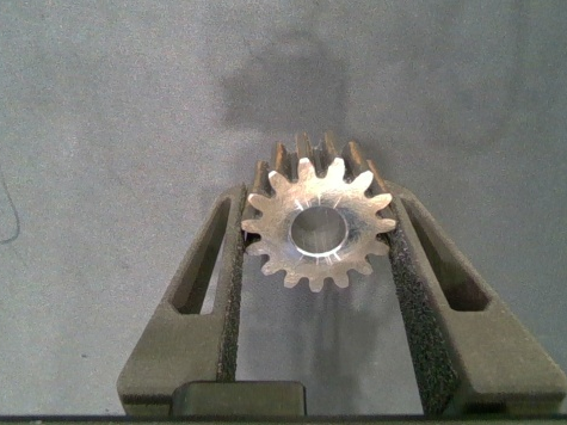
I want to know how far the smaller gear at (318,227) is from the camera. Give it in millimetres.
107
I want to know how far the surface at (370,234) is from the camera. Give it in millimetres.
104
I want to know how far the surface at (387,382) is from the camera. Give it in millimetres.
242
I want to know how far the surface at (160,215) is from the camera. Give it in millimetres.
206
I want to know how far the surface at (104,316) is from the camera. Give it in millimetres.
226
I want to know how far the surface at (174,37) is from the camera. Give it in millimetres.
178
